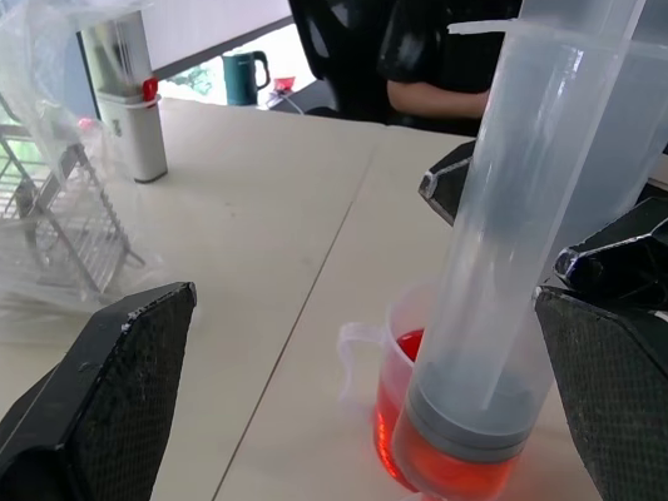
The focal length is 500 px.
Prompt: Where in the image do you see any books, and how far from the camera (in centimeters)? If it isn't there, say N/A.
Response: N/A

Prompt: What's the z-distance of the little red liquid at (456, 465) from the camera? If it isn't there, say N/A.
Response: 17.1 cm.

